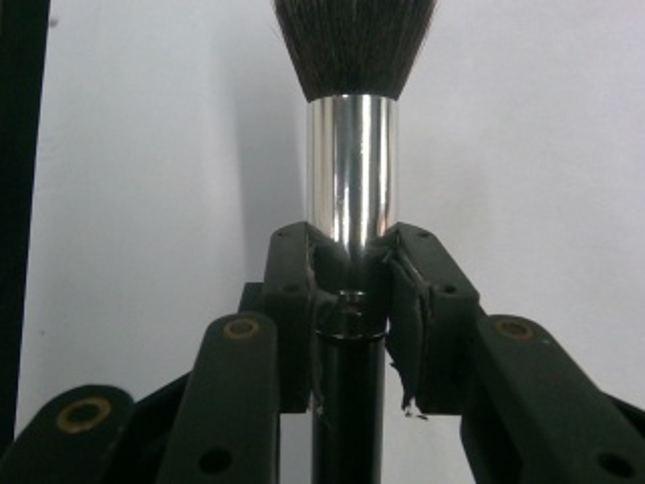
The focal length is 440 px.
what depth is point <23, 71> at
~6.2 inches
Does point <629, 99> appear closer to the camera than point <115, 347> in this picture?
No
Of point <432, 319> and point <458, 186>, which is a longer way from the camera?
Point <458, 186>
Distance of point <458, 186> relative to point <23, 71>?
~6.6 inches
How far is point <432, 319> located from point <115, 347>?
~4.3 inches
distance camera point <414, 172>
~6.4 inches
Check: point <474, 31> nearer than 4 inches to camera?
No
